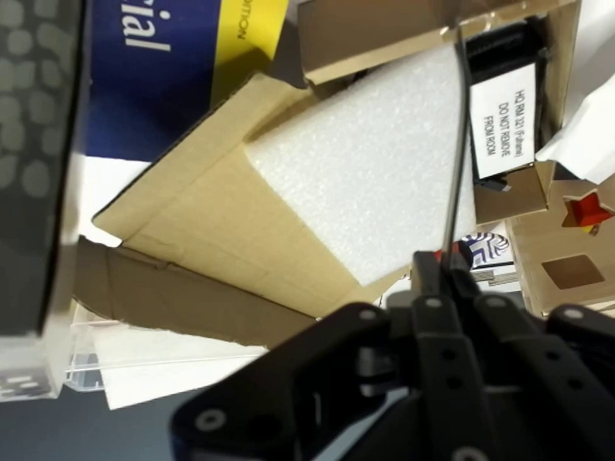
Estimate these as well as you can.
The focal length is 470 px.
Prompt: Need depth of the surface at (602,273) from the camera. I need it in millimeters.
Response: 392

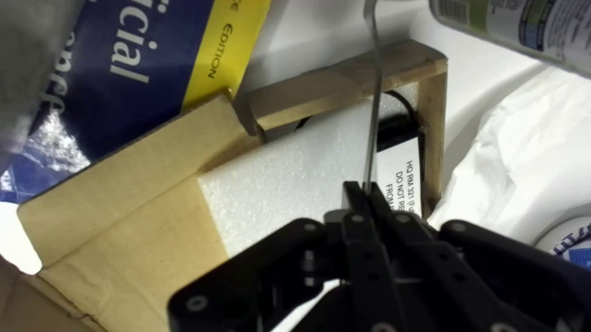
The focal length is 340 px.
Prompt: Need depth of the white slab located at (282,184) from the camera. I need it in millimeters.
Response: 193

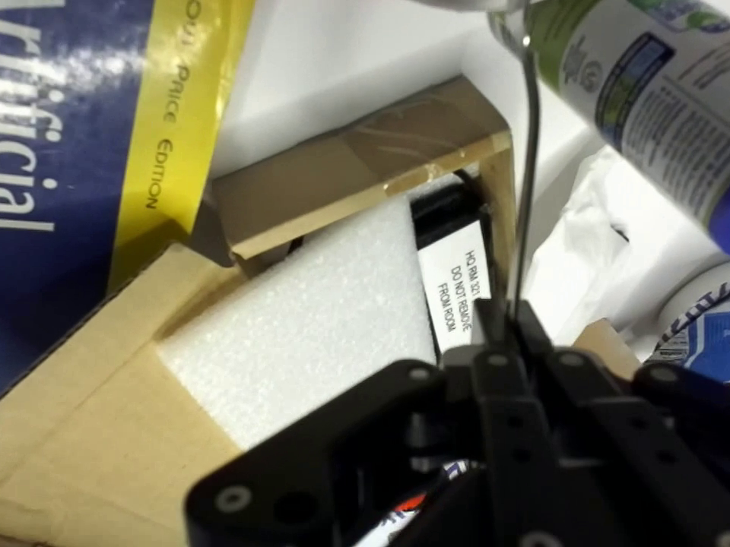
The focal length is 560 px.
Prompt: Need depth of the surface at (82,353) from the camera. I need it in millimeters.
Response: 176

